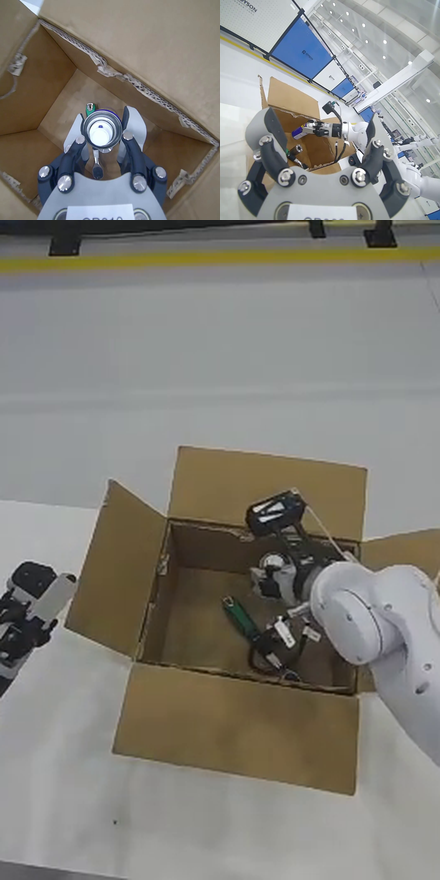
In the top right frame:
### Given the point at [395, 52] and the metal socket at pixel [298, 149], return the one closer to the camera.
metal socket at pixel [298, 149]

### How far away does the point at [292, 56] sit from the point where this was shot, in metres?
2.223

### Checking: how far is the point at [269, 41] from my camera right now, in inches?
68.5

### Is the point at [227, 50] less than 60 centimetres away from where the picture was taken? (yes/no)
no

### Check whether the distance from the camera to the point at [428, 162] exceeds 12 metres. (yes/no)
no

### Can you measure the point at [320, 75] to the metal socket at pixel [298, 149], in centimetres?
305.9

